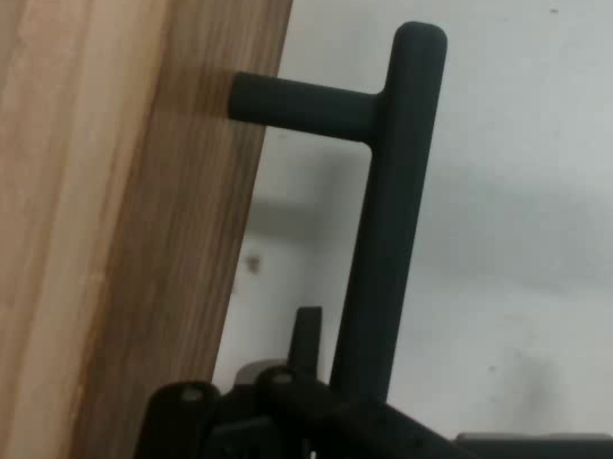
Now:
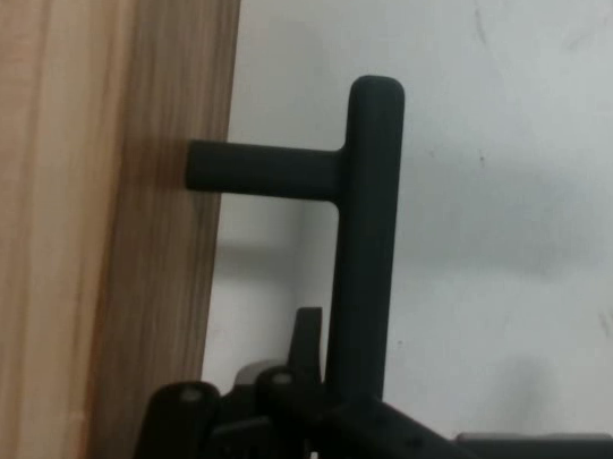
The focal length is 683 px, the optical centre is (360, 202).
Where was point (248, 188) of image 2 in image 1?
moved
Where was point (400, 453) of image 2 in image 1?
on the gripper
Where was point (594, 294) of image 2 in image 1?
out of view
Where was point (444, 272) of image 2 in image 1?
out of view
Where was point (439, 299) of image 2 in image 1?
out of view
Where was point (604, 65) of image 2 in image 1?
out of view
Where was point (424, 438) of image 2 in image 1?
on the gripper
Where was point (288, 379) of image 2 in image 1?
on the gripper
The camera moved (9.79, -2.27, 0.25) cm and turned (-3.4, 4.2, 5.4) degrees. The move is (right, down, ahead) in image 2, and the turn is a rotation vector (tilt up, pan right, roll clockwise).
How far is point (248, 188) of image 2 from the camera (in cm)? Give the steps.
Same point in image 1: it moved, so can't triangulate
Estimated depth ≈ 16.4 cm
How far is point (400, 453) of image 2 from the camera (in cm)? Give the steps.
Same point in image 1: it moves with the camera, so can't triangulate
Estimated depth ≈ 9.8 cm
